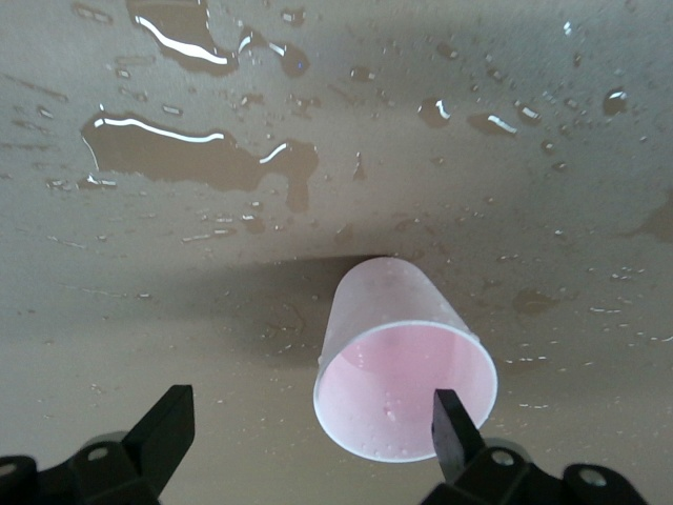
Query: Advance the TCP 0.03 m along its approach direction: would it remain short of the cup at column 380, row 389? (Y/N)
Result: Y
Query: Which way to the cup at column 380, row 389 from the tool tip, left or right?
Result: Right.
